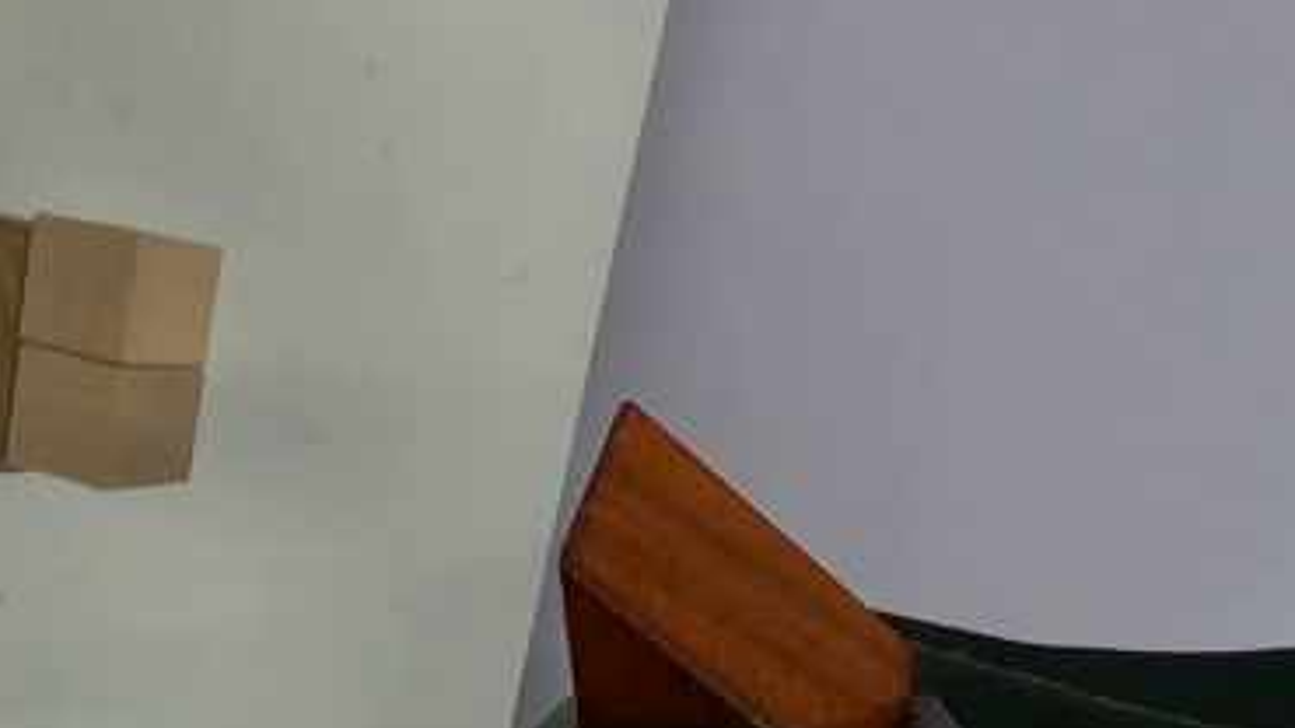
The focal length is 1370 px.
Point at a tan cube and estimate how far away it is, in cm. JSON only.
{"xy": [127, 299], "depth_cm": 30.9}
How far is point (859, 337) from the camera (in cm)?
84.6
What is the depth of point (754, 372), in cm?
86.3
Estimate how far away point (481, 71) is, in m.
0.63
